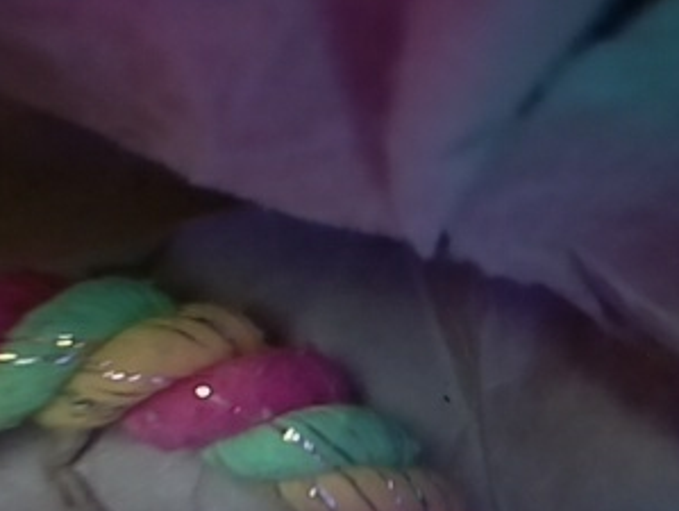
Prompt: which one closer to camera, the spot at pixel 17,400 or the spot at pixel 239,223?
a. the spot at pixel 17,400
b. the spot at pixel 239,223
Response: a

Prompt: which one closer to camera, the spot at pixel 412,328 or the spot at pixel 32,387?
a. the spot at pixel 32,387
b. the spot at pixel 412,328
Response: a

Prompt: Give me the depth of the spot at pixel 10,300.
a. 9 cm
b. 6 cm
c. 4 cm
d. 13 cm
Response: a

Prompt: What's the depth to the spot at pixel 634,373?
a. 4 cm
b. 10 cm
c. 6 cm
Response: b

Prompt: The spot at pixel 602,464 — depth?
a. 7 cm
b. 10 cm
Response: b

